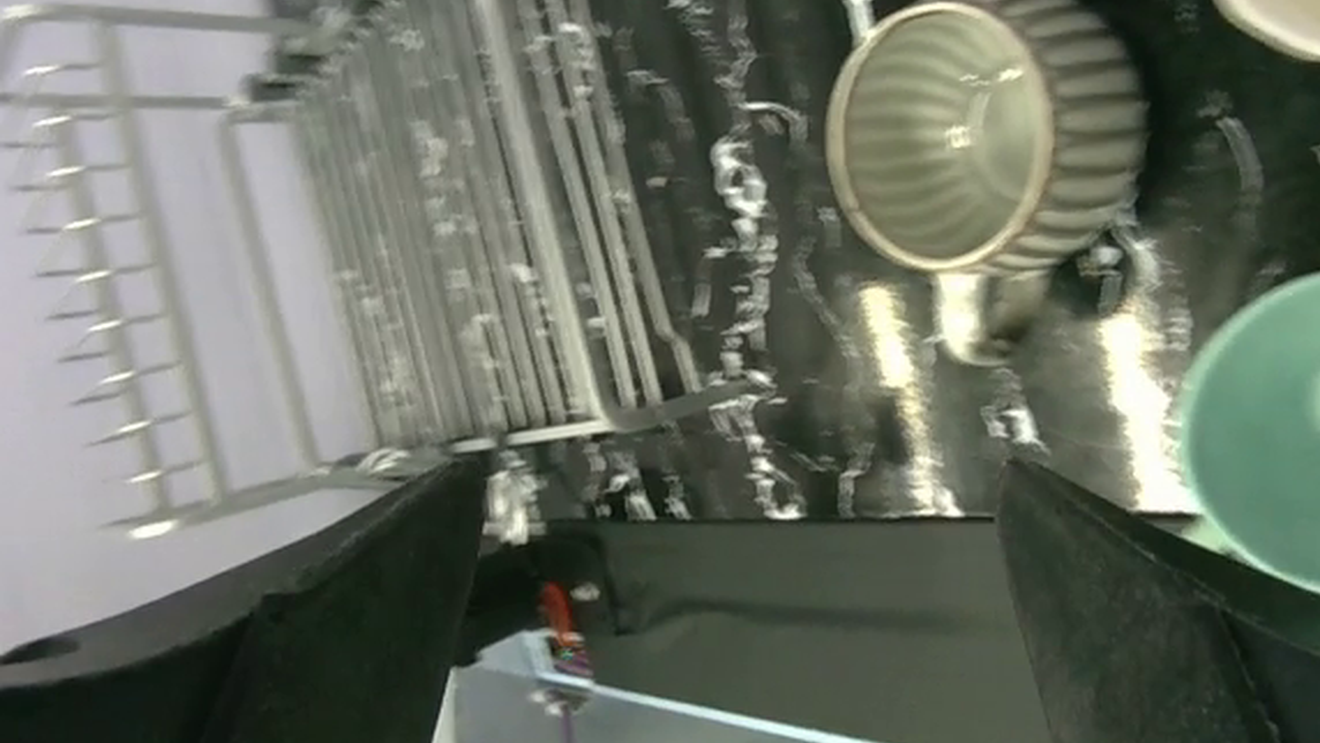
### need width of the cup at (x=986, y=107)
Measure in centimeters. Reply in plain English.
About 10.4 centimetres.

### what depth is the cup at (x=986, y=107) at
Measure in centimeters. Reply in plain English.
36.2 centimetres from the camera.

